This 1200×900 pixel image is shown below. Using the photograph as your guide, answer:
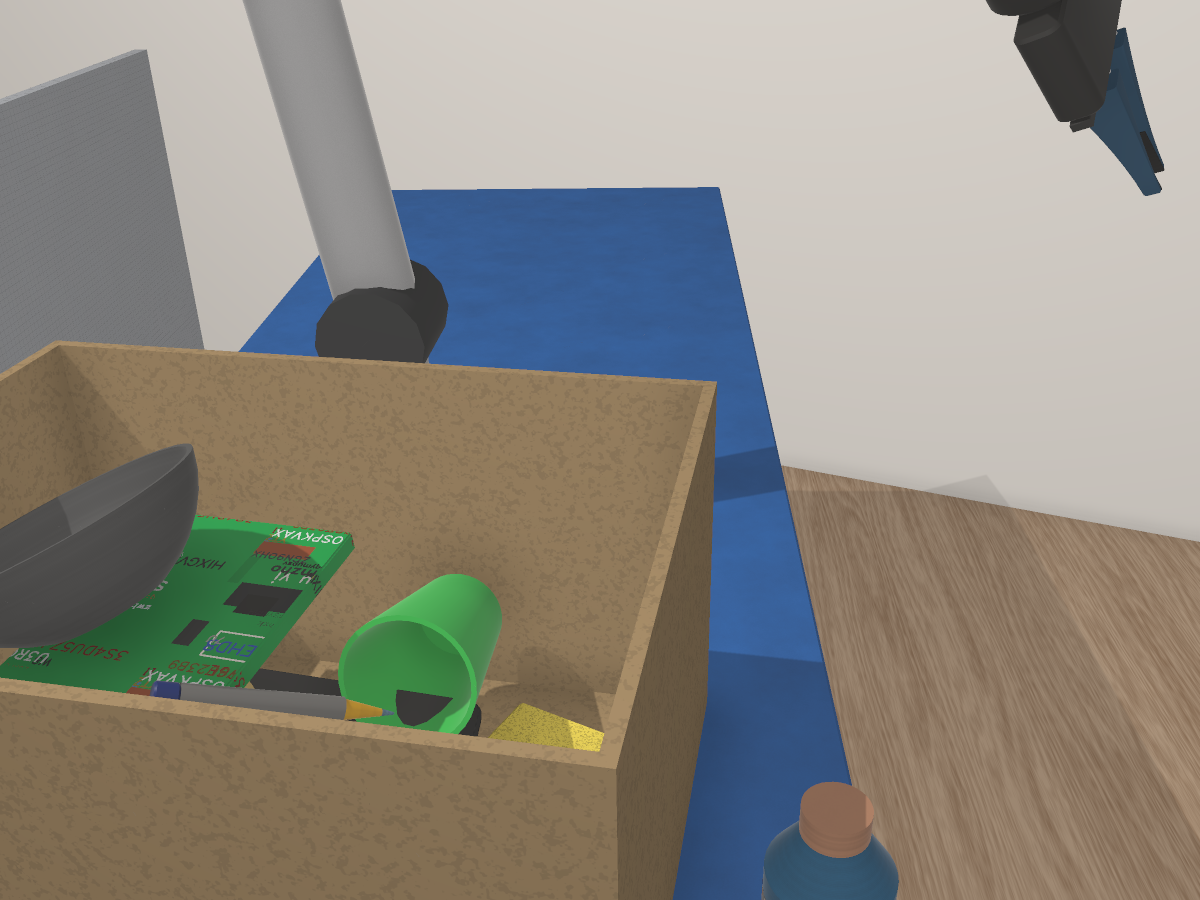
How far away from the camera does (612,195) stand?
1804 millimetres

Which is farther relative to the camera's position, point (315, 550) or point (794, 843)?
point (315, 550)

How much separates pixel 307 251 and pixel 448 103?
68.9 cm

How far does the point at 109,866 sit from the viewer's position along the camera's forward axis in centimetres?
42.5

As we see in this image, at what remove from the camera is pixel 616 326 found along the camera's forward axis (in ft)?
4.250

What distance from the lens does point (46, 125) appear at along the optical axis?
1486 mm

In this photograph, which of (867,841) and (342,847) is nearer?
(342,847)

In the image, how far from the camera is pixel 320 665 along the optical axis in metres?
0.750

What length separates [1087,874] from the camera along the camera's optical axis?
1.769 m

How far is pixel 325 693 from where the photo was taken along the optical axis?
2.085 ft

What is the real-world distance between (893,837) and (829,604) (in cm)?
65.1

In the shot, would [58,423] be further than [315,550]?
Yes

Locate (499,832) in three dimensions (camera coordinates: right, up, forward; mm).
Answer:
(-33, -127, 376)

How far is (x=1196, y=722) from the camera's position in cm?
207.2

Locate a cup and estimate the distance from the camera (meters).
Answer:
(425, 652), 0.683 meters

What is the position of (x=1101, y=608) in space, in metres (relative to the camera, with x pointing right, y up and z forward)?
(1.055, -0.333, 2.390)

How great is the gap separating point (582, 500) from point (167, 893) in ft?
1.014

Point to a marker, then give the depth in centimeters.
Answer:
[268, 700], 54.3 centimeters

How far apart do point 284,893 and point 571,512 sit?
296mm
